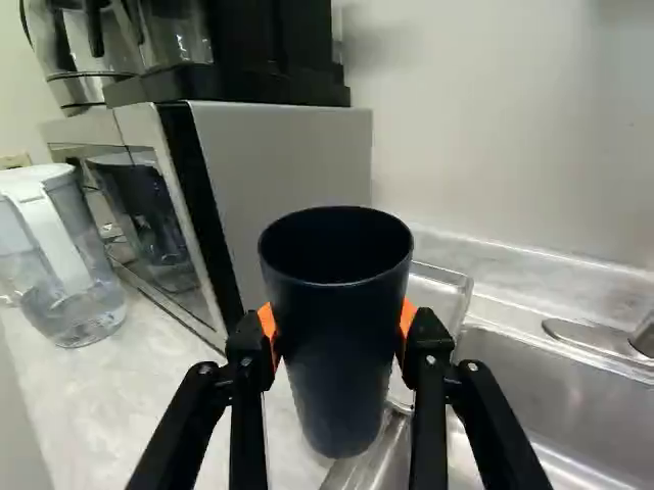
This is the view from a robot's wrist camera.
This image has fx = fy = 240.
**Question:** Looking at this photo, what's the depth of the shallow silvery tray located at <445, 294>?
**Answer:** About 0.47 meters.

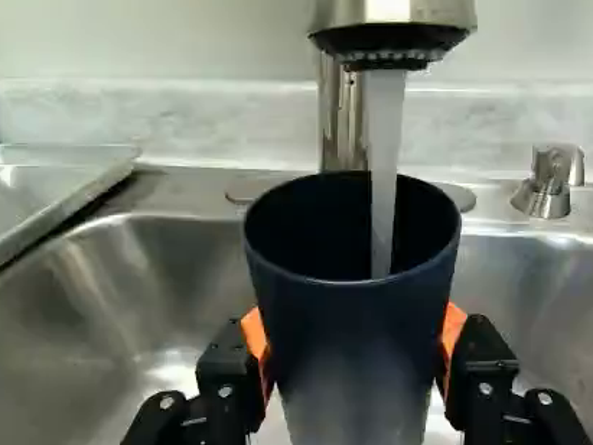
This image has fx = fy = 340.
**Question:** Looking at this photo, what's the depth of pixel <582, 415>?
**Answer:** About 0.29 meters.

